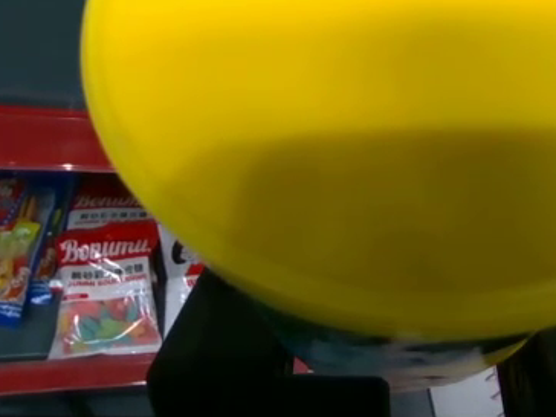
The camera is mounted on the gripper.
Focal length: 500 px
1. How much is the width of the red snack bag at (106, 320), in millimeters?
105 mm.
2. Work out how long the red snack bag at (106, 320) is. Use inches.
6.4 in.
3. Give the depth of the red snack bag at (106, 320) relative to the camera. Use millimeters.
623 mm.
